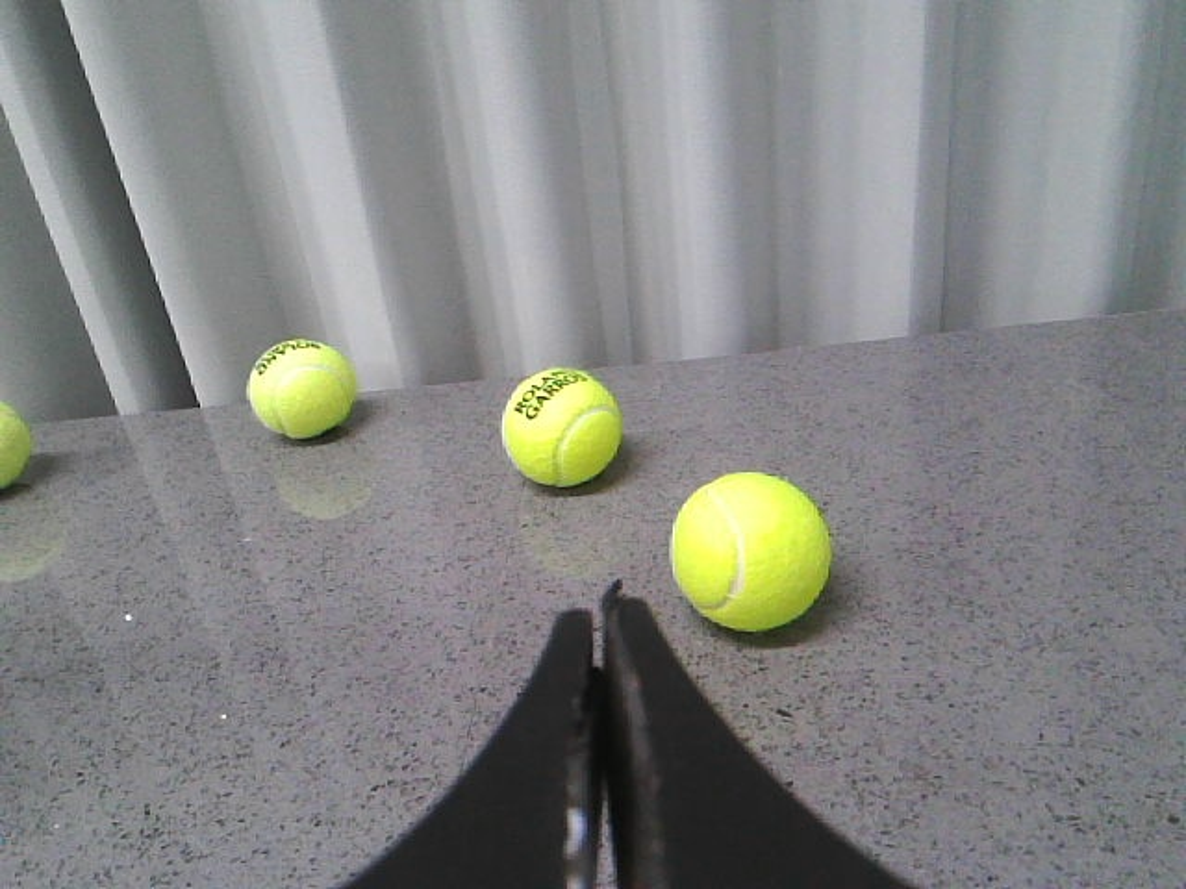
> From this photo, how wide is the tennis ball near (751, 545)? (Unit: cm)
6.5 centimetres
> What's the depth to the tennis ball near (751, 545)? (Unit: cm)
36.2 centimetres
